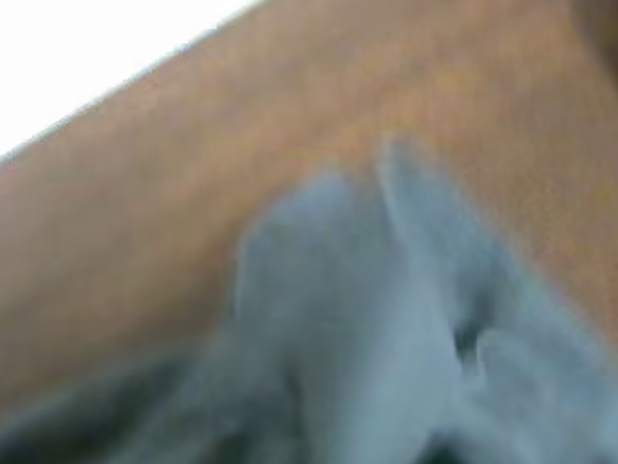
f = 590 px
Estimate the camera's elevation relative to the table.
22.3 centimeters

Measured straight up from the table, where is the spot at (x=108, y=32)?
3.1 centimeters

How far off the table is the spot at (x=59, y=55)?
3.4 centimeters

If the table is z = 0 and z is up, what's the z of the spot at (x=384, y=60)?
0.0 centimeters

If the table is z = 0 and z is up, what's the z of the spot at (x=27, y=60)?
4.2 centimeters

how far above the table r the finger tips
12.7 centimeters

